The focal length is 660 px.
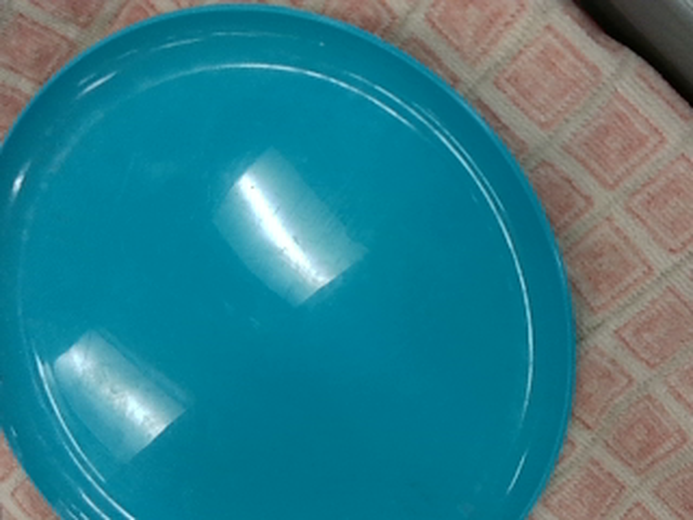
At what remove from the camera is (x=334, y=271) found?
178mm

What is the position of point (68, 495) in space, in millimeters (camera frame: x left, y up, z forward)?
(91, -74, 210)

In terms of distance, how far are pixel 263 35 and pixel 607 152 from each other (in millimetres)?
90

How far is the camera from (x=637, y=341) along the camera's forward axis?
6.43 inches

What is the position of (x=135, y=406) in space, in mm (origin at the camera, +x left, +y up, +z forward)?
(67, -45, 202)

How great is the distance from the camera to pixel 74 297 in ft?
0.658

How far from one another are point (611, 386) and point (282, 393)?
0.289ft

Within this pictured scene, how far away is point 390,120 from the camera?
16.8 cm

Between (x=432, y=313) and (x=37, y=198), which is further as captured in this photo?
(x=37, y=198)

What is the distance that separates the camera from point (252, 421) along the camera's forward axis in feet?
0.633

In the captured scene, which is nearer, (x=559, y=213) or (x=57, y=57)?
(x=559, y=213)

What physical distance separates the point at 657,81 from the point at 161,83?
12.5 cm

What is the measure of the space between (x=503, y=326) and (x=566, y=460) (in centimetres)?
3.9

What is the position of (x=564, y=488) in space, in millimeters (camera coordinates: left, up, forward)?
(-53, -60, 173)

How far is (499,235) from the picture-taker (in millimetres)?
164

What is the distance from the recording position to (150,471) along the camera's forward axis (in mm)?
204

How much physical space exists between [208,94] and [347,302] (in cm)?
6.7

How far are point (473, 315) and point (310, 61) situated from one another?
77mm

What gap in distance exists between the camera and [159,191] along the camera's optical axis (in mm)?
188

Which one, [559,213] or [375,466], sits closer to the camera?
[559,213]

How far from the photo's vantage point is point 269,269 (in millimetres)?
183
